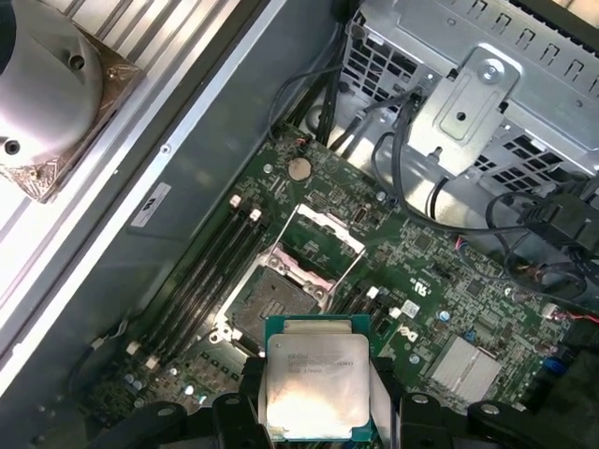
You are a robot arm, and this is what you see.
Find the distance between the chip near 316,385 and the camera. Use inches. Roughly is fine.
Approximately 6 in.
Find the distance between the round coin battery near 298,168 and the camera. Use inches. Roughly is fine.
Approximately 13 in.
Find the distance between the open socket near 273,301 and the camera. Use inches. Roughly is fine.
Approximately 12 in.
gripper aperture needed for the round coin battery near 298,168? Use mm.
Around 21 mm across.
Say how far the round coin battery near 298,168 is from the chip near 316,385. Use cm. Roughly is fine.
The distance is about 20 cm.
